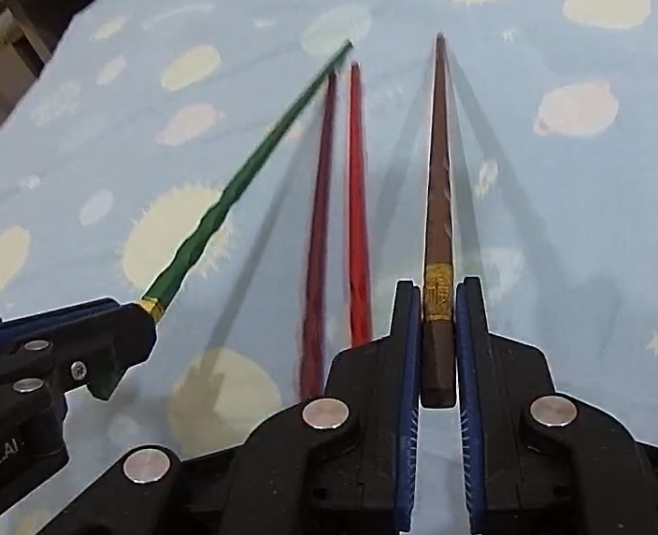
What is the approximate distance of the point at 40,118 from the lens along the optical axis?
41.2cm

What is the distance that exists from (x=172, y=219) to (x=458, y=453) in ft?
0.587

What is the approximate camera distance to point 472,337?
0.097 meters

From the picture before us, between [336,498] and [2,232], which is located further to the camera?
[2,232]

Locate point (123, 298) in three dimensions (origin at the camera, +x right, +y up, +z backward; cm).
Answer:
(-9.7, -1.8, -26.3)

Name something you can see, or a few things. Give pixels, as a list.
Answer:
- brown chopstick (439,175)

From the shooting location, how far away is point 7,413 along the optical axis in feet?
0.297

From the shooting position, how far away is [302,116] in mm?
293

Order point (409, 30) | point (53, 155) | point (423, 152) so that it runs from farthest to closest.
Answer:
point (53, 155), point (409, 30), point (423, 152)

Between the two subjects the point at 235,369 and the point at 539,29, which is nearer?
the point at 235,369

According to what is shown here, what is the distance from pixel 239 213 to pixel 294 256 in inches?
1.69

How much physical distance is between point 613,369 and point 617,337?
0.012 metres

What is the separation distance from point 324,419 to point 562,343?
0.124m

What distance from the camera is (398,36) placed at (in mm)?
306

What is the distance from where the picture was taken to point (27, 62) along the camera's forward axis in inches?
27.44

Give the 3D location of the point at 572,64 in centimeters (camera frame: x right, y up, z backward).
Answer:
(11.5, 9.6, -24.6)

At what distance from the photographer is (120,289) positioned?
267mm

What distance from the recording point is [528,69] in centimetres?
25.6
